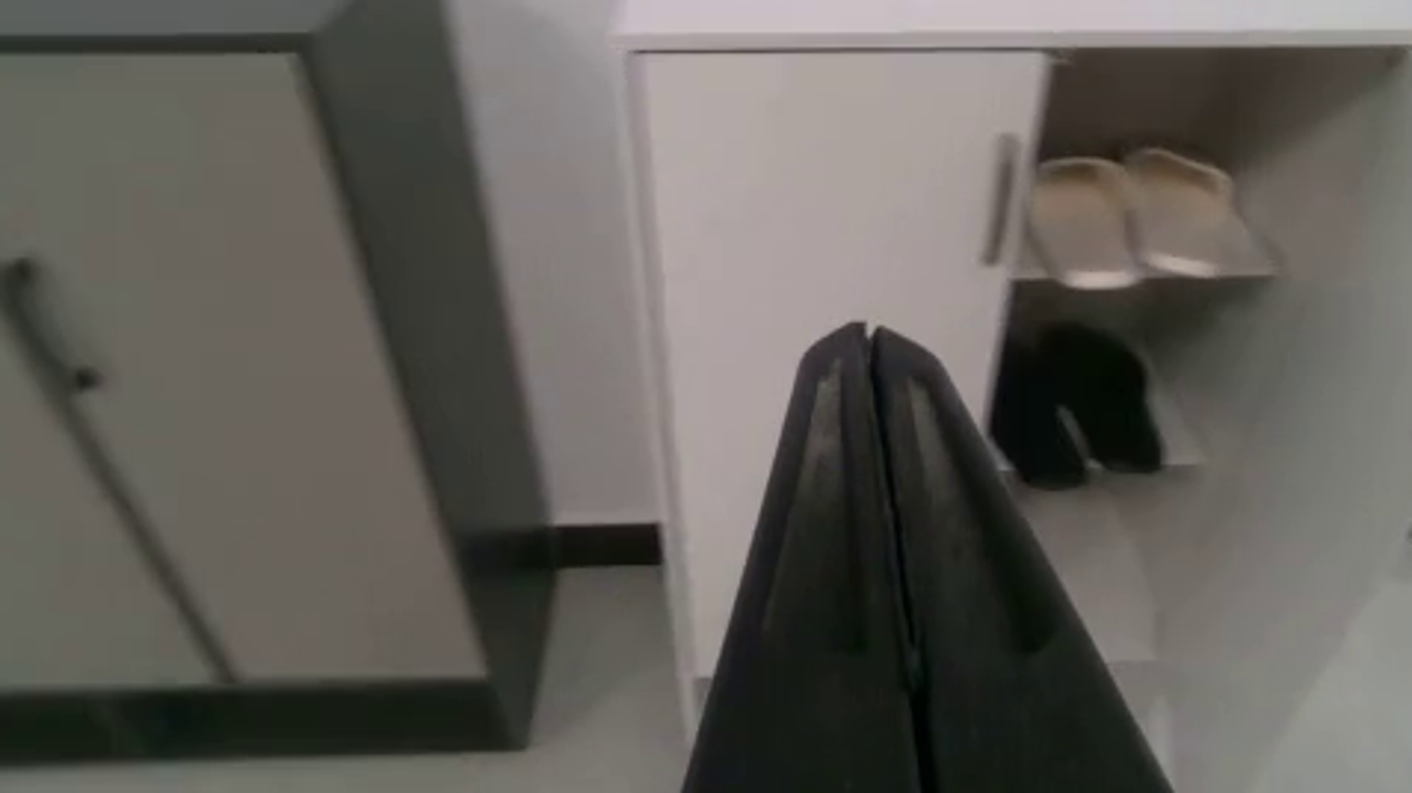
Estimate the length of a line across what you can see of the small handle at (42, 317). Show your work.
Actual span ≈ 10.1 cm
Edge pixels: (12, 262), (83, 392)
Span in pixels = √((83 − 12)² + (392 − 262)²) = 148 px
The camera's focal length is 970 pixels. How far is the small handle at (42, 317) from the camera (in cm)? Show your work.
Depth = focal length × actual span / span in pixels = 970 × 10.1 / 148 = 66.2 cm
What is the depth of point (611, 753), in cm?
99.8
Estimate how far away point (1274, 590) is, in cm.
80.0
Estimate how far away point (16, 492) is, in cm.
75.1
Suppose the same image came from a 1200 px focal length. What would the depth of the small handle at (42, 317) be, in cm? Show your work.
Depth = focal length × actual span / span in pixels = 1200 × 10.1 / 148 = 81.9 cm
